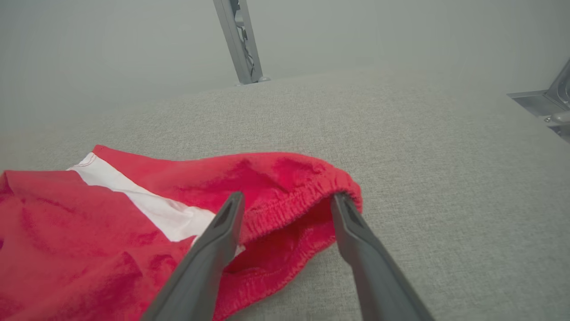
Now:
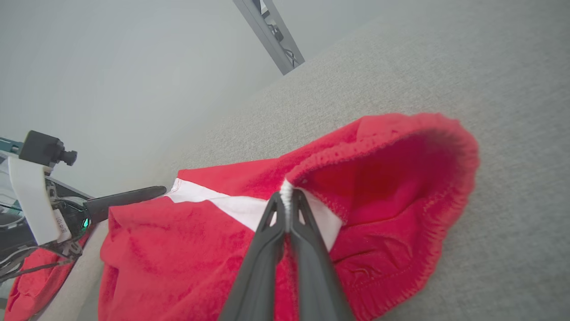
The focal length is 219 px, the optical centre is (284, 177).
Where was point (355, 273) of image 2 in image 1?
[244, 284]
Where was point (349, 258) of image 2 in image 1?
[243, 272]
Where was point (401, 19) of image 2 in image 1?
[341, 85]
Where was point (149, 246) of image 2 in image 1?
[45, 225]
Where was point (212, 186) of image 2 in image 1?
[132, 175]
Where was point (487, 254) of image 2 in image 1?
[333, 284]
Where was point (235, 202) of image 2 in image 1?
[154, 202]
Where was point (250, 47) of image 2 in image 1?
[212, 39]
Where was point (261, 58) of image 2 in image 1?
[220, 54]
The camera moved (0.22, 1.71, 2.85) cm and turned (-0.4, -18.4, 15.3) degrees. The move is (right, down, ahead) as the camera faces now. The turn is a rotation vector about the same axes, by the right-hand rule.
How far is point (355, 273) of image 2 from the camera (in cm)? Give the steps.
Match in image 1: (244, 284)
Lens distortion: small
With the camera's turn undone = (244, 284) rotated by (0.4, 18.4, -15.3) degrees = (344, 281)
Parallax in x = 344 - 355 = -11 px
Pixels from centre = 344 - 284 = 60 px
Depth = (focal length · move right - pixels from centre · move ahead) / parallax = (219 · 0.22 - 60 · 2.85) / (-11) = (48.18 - 171) / (-11) = -122.82 / (-11) = 11.2 cm
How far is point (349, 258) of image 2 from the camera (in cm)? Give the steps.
Match in image 1: (243, 272)
Lens distortion: small
With the camera's turn undone = (243, 272) rotated by (0.4, 18.4, -15.3) degrees = (340, 269)
Parallax in y = 269 - 258 = 11 px
Pixels from centre = 269 - 177 = 92 px
Depth = (focal length · move down - pixels from centre · move ahead) / parallax = (219 · 1.71 - 92 · 2.85) / 11 = (374.49 - 262.2) / 11 = 112.29 / 11 = 10.2 cm
